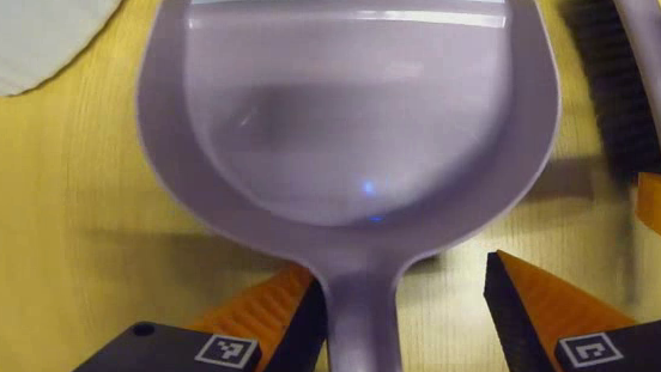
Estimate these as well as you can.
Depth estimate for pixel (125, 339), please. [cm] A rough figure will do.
Measured from the camera, pixel (125, 339) is 9 cm away.
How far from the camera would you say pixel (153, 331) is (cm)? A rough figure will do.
Pixel (153, 331) appears at a camera distance of 10 cm.
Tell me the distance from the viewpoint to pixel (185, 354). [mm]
The z-distance from the camera to pixel (185, 354) is 87 mm.
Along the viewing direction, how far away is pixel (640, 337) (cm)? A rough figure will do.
The depth of pixel (640, 337) is 7 cm.
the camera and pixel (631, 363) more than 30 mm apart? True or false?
True.
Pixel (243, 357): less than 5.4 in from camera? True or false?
True.
